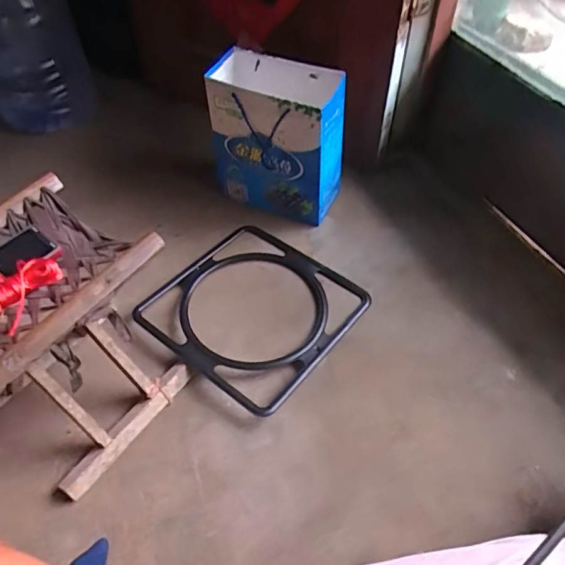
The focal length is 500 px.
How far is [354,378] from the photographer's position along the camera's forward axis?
84.1 cm

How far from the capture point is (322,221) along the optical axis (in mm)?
1073

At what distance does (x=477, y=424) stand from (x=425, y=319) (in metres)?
0.201

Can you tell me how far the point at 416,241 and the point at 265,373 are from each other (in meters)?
0.431

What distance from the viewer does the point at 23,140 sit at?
144.9cm

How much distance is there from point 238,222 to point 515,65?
0.613 meters

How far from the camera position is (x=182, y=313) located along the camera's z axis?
3.127ft

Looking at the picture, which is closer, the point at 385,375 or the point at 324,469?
the point at 324,469

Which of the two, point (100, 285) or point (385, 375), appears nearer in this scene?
point (100, 285)

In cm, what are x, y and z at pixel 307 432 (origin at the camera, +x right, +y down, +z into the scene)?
(4.0, 23.5, 78.4)

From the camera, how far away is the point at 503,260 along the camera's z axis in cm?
95.2

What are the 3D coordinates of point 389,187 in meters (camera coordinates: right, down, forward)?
(0.234, -0.208, 1.095)

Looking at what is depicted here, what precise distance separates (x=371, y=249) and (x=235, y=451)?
1.566ft

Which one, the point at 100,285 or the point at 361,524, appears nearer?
the point at 100,285

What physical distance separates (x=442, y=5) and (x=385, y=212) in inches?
15.42

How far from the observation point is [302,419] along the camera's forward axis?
797 millimetres

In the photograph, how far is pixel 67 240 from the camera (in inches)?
26.78

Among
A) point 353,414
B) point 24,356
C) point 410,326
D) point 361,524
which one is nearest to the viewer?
point 24,356

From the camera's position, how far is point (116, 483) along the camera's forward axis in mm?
743

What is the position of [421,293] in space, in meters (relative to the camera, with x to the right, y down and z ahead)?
(0.263, 0.021, 0.947)

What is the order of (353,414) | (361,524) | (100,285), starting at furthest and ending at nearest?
(353,414) → (361,524) → (100,285)

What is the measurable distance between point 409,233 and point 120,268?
2.130ft

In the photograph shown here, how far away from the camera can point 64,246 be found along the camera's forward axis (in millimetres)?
677
